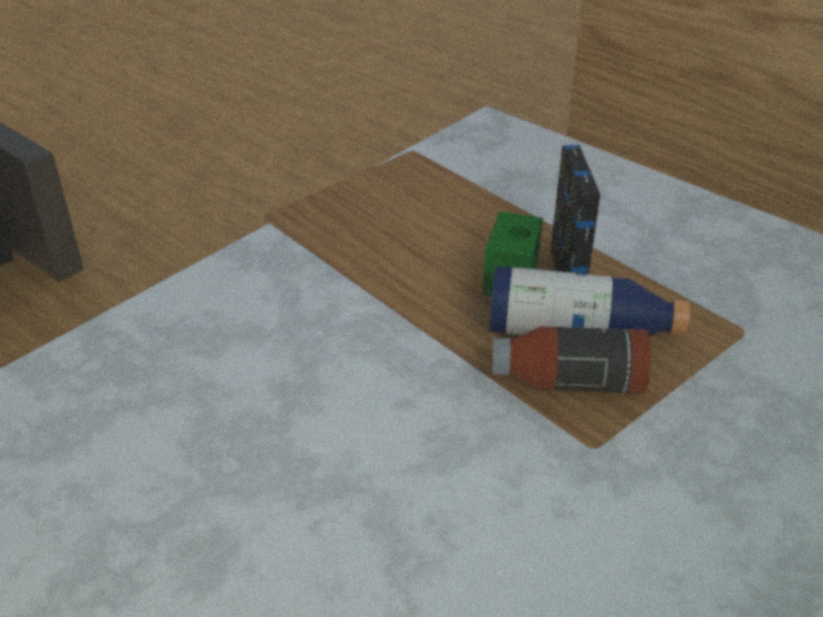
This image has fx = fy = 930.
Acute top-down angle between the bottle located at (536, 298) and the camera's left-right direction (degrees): 9 deg
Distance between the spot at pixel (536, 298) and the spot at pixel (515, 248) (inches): 2.9 inches
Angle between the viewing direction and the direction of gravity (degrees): 52 deg
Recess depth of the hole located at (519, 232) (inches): 0.4 inches
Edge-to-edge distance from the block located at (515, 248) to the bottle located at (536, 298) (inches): 0.4 inches
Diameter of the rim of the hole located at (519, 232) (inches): 0.9 inches
